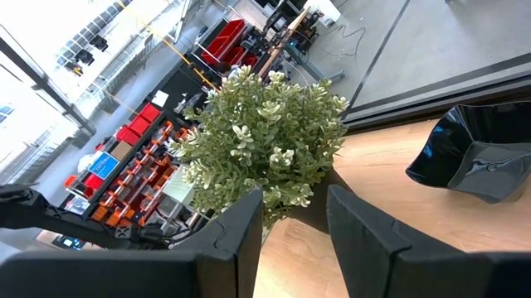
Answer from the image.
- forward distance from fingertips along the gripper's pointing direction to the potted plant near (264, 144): 13.7 cm
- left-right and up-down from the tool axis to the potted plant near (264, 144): left: 1.2 cm; down: 2.6 cm
